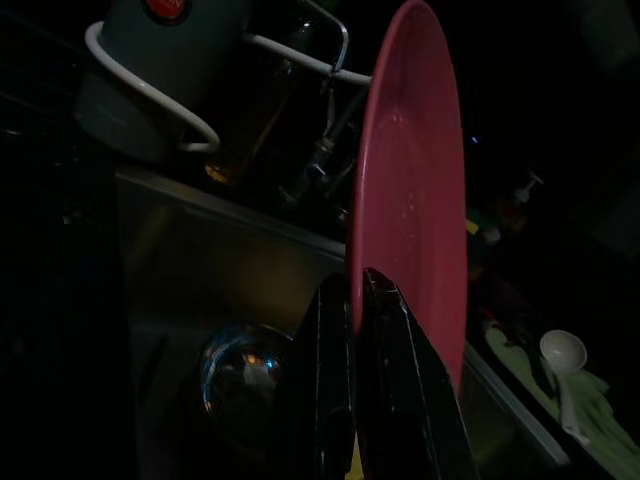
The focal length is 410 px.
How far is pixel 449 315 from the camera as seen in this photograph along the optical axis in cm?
23.4

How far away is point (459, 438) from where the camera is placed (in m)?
0.063

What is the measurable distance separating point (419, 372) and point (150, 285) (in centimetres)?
47.9

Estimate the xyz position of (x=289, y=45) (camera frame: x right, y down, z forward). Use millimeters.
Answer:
(-36, -211, 458)

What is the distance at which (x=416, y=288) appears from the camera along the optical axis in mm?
214

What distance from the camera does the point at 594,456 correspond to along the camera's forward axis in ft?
1.670

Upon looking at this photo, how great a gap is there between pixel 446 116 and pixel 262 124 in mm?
317

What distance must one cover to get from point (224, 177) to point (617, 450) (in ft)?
2.153

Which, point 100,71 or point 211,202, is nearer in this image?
point 100,71

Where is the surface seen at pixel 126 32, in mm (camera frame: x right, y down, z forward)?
(-175, -181, 368)

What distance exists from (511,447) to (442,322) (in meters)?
0.413

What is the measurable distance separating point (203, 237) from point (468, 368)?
0.424 metres

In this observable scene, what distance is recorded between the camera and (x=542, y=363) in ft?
2.220

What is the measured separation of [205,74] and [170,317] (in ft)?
1.008

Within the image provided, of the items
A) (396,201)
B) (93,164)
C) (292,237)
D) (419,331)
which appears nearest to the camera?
(419,331)

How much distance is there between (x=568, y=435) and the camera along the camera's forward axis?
1.720 ft

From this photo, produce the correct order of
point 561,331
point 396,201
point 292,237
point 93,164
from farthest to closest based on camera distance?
point 561,331
point 292,237
point 93,164
point 396,201

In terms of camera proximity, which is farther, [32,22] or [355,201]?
[32,22]

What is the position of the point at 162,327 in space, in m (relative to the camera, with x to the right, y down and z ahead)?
(-0.207, 0.121, 0.530)

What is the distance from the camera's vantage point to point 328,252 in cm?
61.3

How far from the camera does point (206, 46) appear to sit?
391mm

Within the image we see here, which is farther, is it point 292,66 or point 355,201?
point 292,66

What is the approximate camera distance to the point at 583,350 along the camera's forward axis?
0.702 metres
